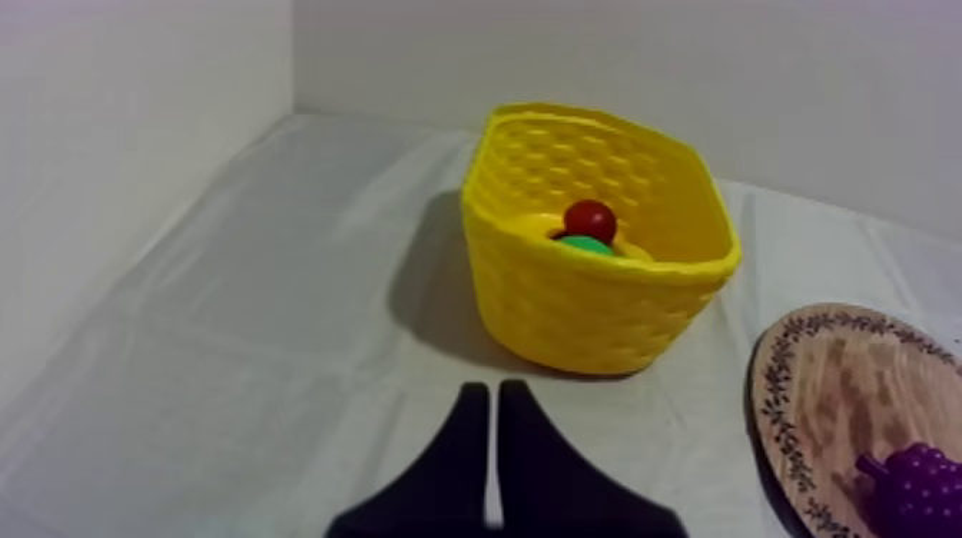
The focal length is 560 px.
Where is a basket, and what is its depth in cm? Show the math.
Location: (573, 308)
Edge pixels: (463, 202), (721, 288)
Size in the image = √((721 − 463)² + (288 − 202)²) = 272 px
Real size ≈ 15.8 cm
Distance from the camera = focal length × real size / size in the image = 560 × 15.8 / 272 = 32.5 cm
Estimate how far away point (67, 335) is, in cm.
34.7
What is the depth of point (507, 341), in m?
0.36
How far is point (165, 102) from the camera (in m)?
0.43
